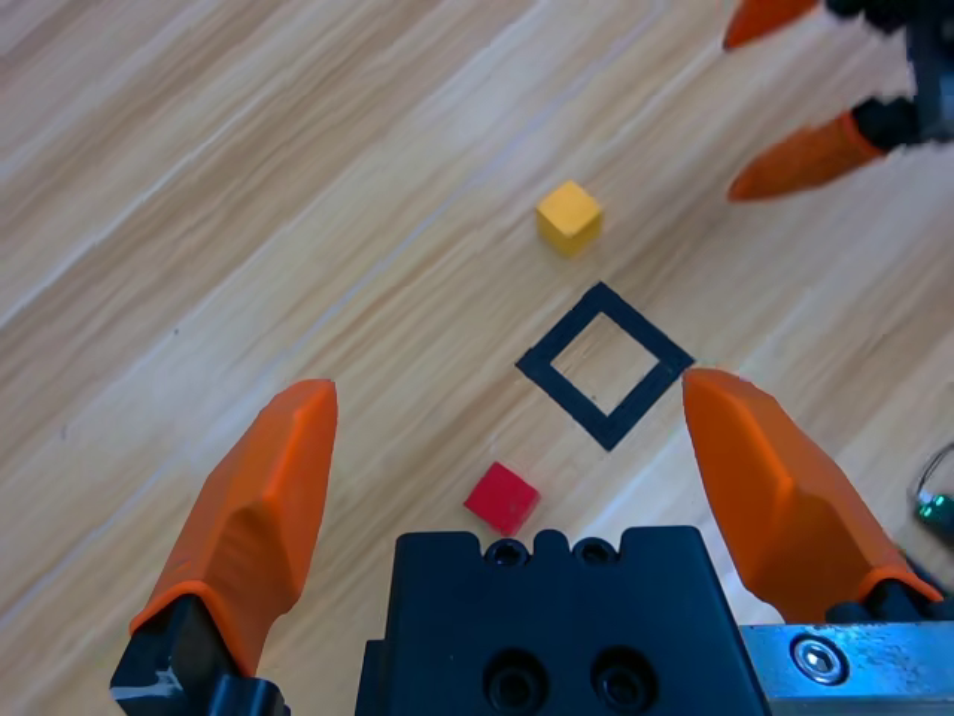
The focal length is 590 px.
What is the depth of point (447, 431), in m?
0.476
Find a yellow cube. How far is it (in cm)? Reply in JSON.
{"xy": [568, 215], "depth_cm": 47.4}
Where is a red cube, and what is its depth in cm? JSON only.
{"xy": [501, 498], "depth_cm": 41.5}
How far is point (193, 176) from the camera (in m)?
0.592
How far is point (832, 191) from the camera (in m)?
0.487
